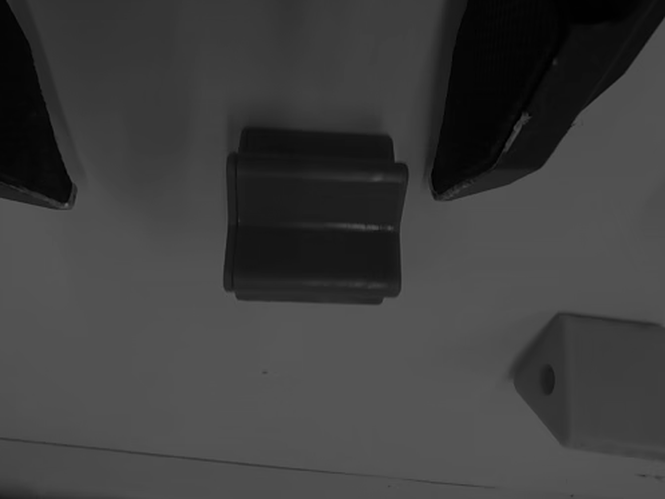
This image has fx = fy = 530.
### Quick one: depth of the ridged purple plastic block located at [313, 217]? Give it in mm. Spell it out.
Ninety-seven millimetres

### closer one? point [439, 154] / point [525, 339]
Point [439, 154]

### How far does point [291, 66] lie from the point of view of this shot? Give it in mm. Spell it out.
Ninety-three millimetres

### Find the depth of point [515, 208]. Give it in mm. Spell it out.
One hundred fourteen millimetres

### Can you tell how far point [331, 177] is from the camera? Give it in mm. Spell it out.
Ninety millimetres

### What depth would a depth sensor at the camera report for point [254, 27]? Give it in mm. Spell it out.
Eighty-seven millimetres

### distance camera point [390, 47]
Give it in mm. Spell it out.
Ninety-one millimetres

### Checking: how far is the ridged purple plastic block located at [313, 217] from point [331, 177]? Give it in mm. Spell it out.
Ten millimetres

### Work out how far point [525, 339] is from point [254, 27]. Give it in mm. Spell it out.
One hundred nine millimetres

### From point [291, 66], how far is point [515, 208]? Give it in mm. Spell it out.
Fifty-six millimetres

